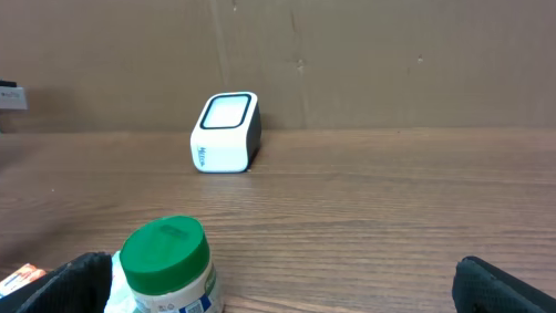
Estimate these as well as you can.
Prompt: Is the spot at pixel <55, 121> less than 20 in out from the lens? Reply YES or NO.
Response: NO

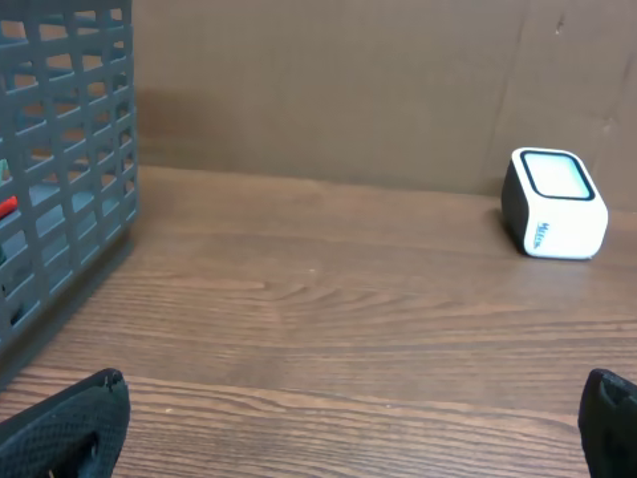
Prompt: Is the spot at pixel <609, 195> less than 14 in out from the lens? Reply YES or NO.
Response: NO

